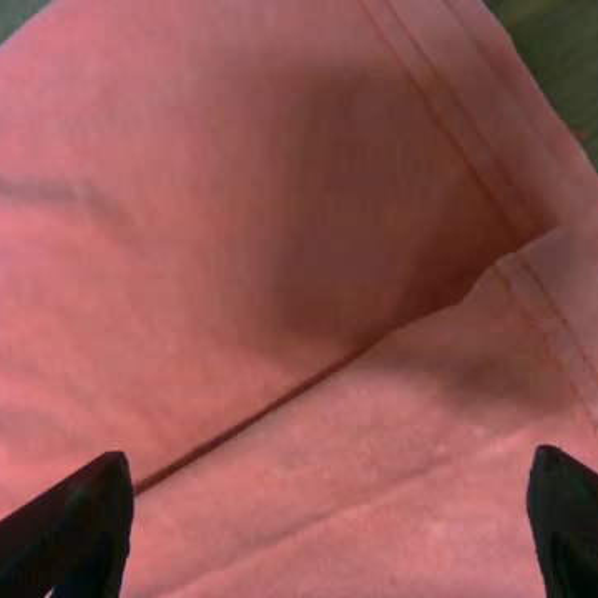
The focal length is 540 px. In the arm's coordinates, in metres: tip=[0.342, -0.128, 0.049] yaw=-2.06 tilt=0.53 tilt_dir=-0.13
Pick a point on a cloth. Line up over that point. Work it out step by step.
Cloth: at (148, 256)
Going straight down, the gripper lands at: (369, 433)
Error right in the image ≈ -0.069 m
Error up in the image ≈ 0.051 m
Image right, in the arm's axes = (cos(yaw), sin(yaw)) = (cos(-2.06), sin(-2.06)) = (-0.470, -0.883)
Image up, in the arm's axes = (-sin(yaw), cos(yaw)) = (0.883, -0.470)
Move = error right × image right + error up × image up = -0.069 × (-0.470, -0.883) + 0.051 × (0.883, -0.470) = (0.077, 0.037) m
Goal = tip + move = (0.342, -0.128) + (0.077, 0.037) = (0.419, -0.091) m
Distance to move = √(0.077² + 0.037²) = 0.085 m
Already lined up (within 0.02 m)? 0.085 ≥ 0.02, so no
